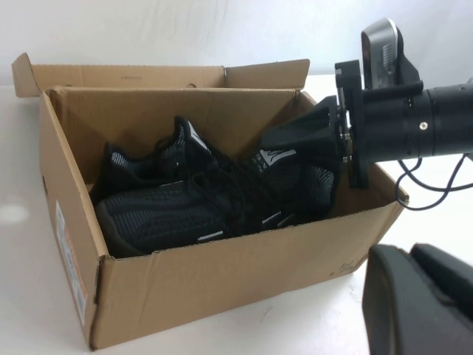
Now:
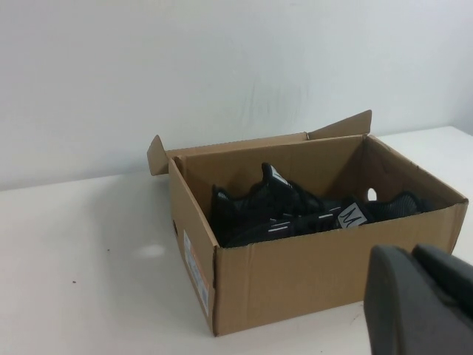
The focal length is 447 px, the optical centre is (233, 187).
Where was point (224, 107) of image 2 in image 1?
[125, 17]
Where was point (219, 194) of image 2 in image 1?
[113, 155]
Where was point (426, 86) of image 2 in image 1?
[355, 32]
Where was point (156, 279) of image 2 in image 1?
[12, 259]
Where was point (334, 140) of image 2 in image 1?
[263, 93]
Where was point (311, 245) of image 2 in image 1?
[234, 250]
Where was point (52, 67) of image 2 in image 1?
out of view
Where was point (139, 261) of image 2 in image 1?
out of view
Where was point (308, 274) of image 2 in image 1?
[223, 278]
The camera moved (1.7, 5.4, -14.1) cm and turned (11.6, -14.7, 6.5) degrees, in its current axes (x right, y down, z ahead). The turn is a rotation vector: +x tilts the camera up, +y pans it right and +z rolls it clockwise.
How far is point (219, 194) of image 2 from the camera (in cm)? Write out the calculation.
In image 1: (113, 155)
Lens distortion: small
With the camera's turn undone = (113, 155) rotated by (-11.6, 14.7, -6.5) degrees = (232, 253)
Shift in y = 253 - 194 = 59 px
Pixels from centre = 253 - 187 = 66 px
Depth = (focal length * move down - pixels from centre * move ahead) / shift = (447 * 5.4 - 66 * (-14.1)) / 59 = (2413.8 - (-930.6)) / 59 = 3344.4 / 59 = 56.7 cm
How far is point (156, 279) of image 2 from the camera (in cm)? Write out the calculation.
In image 1: (12, 259)
Lens distortion: small
With the camera's turn undone = (12, 259) rotated by (-11.6, 14.7, -6.5) degrees = (147, 364)
Shift in y = 364 - 279 = 85 px
Pixels from centre = 364 - 187 = 177 px
Depth = (focal length * move down - pixels from centre * move ahead) / shift = (447 * 5.4 - 177 * (-14.1)) / 85 = (2413.8 - (-2495.7)) / 85 = 4909.5 / 85 = 57.8 cm
